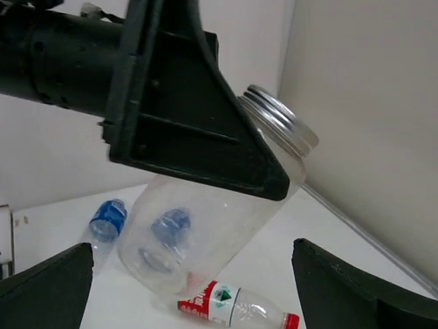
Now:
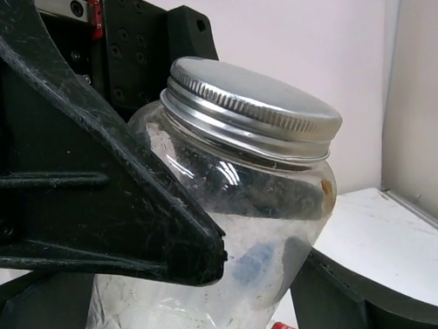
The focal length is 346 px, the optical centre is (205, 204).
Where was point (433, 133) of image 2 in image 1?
[314, 117]
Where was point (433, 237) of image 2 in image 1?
[309, 203]
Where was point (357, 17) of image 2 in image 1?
[262, 6]
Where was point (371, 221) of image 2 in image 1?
hidden
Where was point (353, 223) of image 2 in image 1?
hidden
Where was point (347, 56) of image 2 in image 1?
[252, 40]
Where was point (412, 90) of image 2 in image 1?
[301, 78]
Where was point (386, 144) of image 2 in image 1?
hidden
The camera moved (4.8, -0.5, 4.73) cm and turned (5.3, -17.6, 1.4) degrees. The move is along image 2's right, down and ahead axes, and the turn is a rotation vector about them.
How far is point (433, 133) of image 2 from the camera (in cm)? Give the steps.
In image 1: (314, 117)
Lens distortion: small
Corrected for the turn = (314, 117) rotated by (-5.3, 17.6, -1.4) degrees = (442, 135)
Parallax in x = 442 - 433 = 9 px, too small to triangulate
Depth by eye: about 74.9 cm
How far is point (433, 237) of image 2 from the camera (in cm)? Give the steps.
In image 1: (309, 203)
Lens distortion: small
Corrected for the turn = (309, 203) rotated by (-5.3, 17.6, -1.4) degrees = (442, 233)
Parallax in x = 442 - 433 = 9 px, too small to triangulate
Depth by eye: about 68.8 cm
